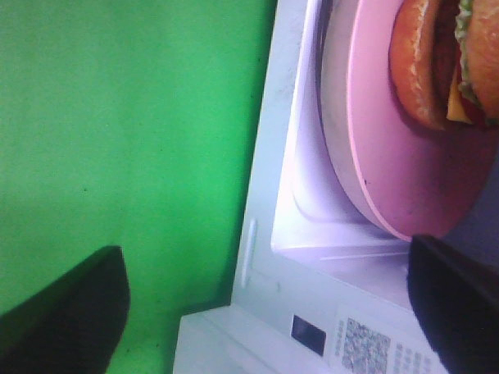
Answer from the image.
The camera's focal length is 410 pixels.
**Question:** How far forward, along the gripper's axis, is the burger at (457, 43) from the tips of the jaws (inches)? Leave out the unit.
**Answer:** 5.7

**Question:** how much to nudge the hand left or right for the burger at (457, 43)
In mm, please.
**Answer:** right 116

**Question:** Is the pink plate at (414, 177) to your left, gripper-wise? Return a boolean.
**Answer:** false

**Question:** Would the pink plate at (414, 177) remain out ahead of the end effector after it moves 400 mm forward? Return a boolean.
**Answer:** false

